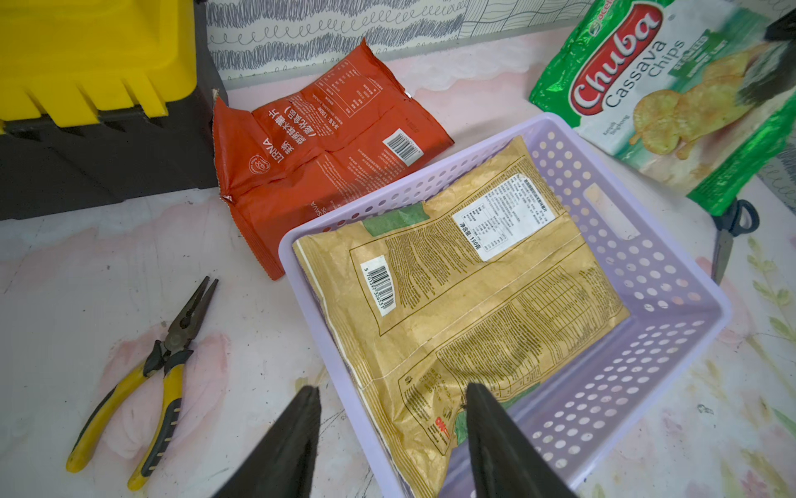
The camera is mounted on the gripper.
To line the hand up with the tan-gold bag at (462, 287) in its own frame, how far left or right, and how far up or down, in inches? right: 2.7 inches, down: 2.8 inches
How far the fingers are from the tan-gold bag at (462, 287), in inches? roughly 7.4 inches
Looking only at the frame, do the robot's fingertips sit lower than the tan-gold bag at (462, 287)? yes
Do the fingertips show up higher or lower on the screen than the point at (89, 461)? higher
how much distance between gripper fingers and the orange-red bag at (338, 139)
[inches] roughly 12.9 inches
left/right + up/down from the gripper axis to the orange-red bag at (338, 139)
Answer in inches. left: 2.8 inches, up: 1.4 inches
